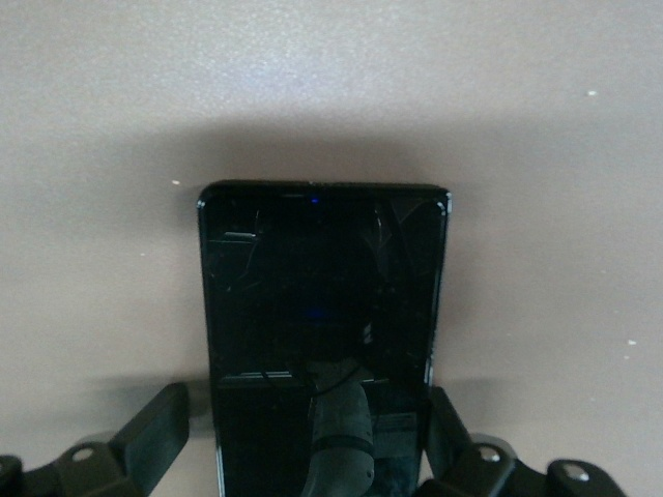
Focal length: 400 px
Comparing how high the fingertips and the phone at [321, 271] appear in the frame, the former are lower.
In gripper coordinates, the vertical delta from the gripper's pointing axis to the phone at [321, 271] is 5.9 centimetres up.
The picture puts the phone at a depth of 11.6 centimetres.
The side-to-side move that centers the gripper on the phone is 0.7 centimetres to the right.
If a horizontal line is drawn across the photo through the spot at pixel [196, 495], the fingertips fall above it.
